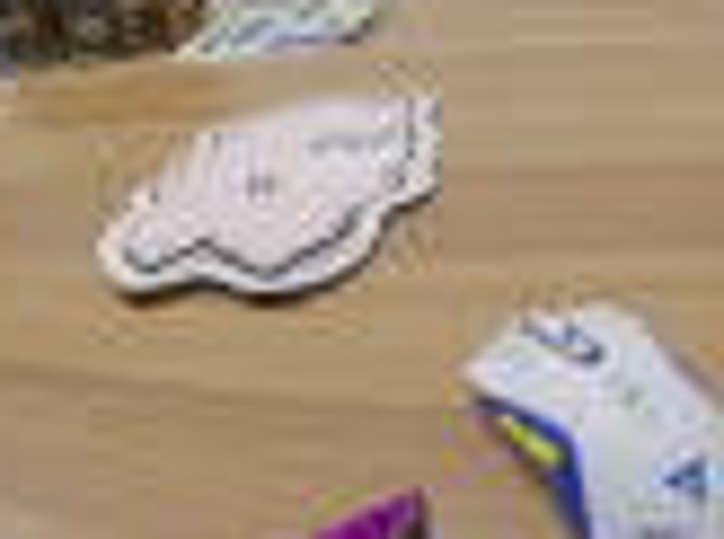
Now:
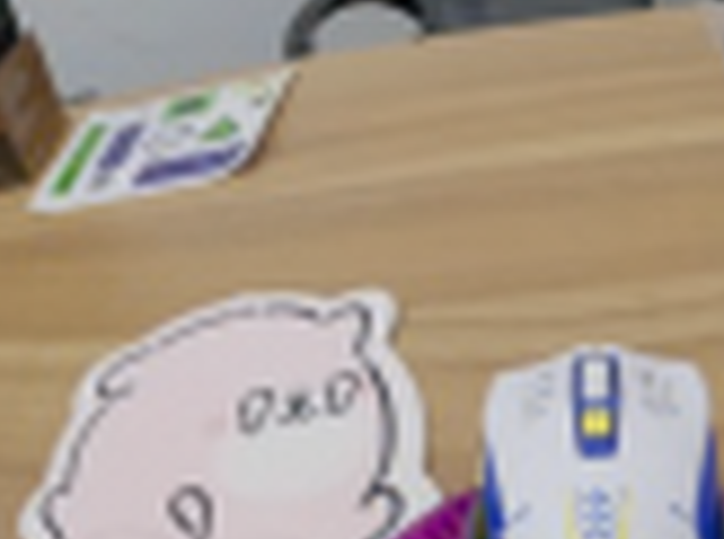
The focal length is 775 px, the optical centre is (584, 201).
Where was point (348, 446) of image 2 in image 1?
[382, 158]
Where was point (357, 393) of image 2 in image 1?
[394, 137]
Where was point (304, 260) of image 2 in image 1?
[380, 84]
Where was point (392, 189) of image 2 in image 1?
[453, 54]
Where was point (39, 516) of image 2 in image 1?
[147, 192]
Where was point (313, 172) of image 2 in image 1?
[398, 45]
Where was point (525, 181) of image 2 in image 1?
[547, 53]
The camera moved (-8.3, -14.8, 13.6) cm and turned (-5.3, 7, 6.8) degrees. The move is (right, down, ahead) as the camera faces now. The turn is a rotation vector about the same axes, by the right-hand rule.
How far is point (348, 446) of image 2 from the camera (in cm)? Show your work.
Same point in image 1: (382, 158)
Lens distortion: too large to triangulate
Depth by eye ~ 29.6 cm
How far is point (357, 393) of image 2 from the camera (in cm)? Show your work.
Same point in image 1: (394, 137)
Lens distortion: too large to triangulate
Depth by eye ~ 31.8 cm
